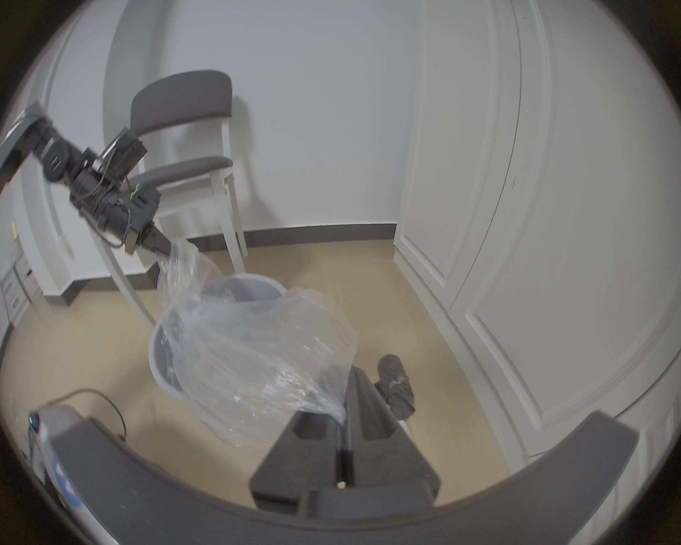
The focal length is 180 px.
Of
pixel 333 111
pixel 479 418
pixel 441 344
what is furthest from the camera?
pixel 333 111

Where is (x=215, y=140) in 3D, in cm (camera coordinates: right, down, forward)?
(-50.4, -53.5, 54.9)

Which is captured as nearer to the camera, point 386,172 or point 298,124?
point 298,124

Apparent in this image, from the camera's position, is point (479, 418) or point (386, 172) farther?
point (386, 172)

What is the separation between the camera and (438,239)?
47.8cm

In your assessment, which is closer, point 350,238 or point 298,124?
point 298,124

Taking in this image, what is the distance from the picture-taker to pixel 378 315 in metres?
0.561

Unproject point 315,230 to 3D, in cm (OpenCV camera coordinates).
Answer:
(-12.1, -21.1, 89.7)

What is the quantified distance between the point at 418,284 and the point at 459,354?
0.281 metres

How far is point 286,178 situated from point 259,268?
40.2 centimetres

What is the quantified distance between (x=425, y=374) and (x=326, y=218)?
0.755 meters

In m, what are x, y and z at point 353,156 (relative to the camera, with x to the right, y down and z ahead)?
(0.058, -0.504, 0.709)

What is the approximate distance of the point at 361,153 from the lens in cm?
70.5

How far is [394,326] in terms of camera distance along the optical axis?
52.9 centimetres

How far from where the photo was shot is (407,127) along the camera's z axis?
64.8cm

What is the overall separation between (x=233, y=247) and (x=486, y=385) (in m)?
0.674

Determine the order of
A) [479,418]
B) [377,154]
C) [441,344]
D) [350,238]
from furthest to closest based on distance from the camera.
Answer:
[350,238] → [377,154] → [441,344] → [479,418]

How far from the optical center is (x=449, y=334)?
1.518 feet

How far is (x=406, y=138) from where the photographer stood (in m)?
0.682

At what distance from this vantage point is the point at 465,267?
383mm

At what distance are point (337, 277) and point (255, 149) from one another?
0.626m

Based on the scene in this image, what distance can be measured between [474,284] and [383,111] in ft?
2.456

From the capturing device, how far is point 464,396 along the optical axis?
34.4 centimetres
